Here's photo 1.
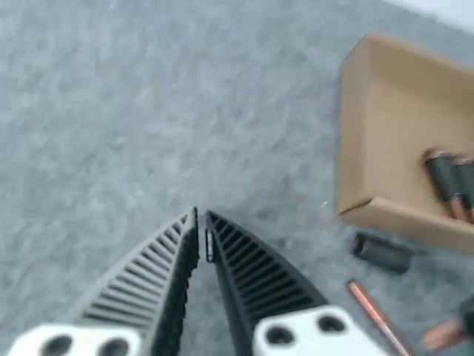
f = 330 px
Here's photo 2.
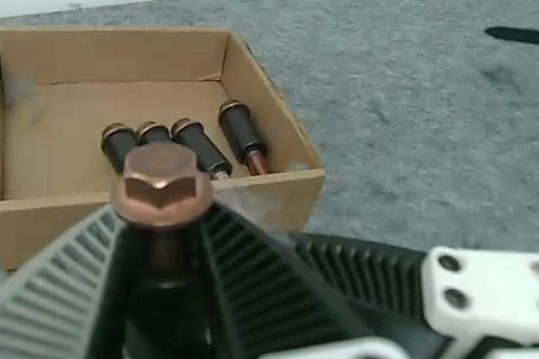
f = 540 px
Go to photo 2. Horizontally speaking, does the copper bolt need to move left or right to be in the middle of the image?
right

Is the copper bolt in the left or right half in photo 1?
right

